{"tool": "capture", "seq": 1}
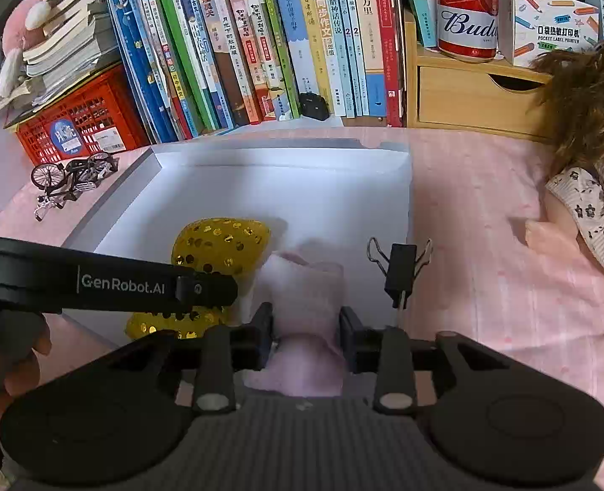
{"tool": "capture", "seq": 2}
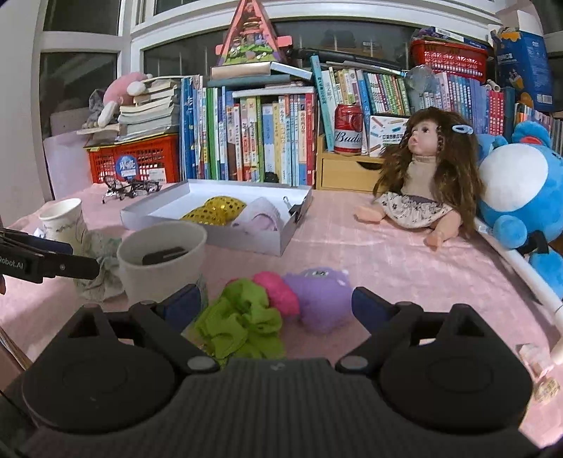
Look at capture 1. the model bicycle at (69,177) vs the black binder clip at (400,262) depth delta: 23.3cm.
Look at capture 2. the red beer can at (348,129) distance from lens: 53.8cm.
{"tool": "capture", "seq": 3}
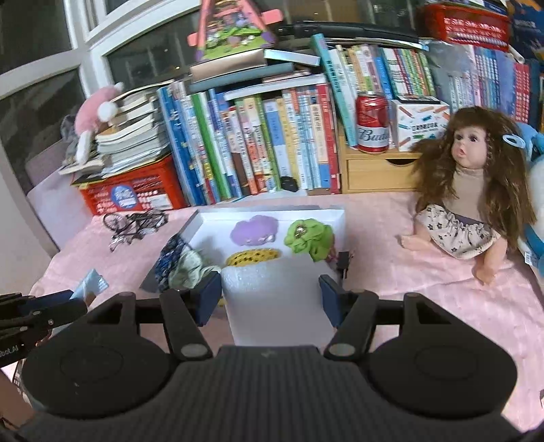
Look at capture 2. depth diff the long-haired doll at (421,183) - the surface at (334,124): -16.3cm.
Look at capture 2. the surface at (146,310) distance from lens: 8.0cm.
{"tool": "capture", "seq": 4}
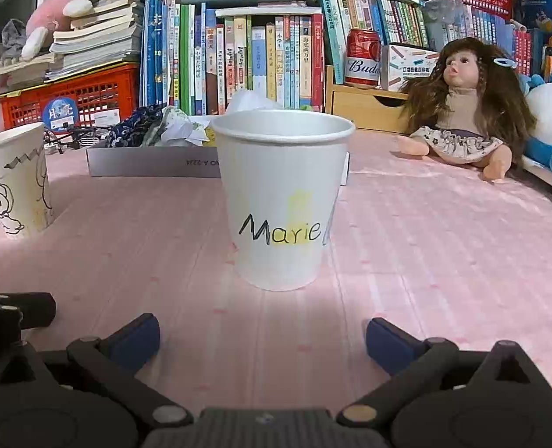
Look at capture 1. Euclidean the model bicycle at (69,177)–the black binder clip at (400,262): 50.9cm.
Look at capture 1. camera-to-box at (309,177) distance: 28.8cm.
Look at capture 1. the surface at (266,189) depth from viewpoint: 28.8cm.
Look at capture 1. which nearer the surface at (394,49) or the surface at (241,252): The surface at (241,252).
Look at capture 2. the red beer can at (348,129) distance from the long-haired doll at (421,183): 21.3cm.
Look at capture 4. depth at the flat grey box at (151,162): 33.6cm.
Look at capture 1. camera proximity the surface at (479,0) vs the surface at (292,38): The surface at (479,0).
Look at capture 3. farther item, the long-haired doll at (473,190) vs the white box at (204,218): The white box.
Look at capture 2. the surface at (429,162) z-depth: 39.5cm.
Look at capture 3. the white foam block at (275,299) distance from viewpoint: 12.3cm.
